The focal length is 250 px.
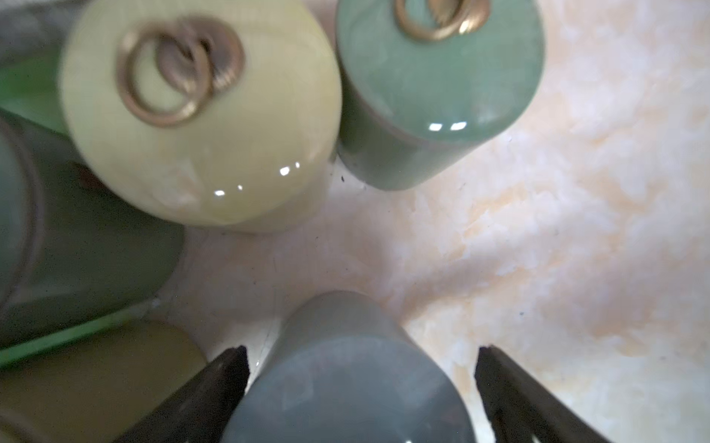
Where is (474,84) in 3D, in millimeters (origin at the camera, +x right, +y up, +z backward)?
(39, 42, -82)

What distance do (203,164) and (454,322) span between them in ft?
0.540

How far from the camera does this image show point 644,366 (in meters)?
0.181

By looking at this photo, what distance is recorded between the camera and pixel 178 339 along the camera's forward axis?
13.8 centimetres

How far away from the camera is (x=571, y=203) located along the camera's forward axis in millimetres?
185

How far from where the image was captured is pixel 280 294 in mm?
155

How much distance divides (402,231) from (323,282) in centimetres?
6.0

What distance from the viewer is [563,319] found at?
17.7 cm

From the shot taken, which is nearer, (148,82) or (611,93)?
(148,82)

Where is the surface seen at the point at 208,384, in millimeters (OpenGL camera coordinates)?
(-43, -45, -75)

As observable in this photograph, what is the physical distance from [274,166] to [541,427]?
96mm

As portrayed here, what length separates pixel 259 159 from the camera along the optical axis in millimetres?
71

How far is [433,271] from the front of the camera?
0.168m

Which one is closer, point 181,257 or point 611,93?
point 181,257

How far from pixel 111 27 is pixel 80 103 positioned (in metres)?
0.021

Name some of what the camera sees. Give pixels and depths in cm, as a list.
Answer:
- tea canister [346, 385]: 7.2 cm

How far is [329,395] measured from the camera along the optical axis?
0.232 feet

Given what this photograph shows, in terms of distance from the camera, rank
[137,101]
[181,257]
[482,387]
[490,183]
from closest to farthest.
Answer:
[137,101]
[482,387]
[181,257]
[490,183]
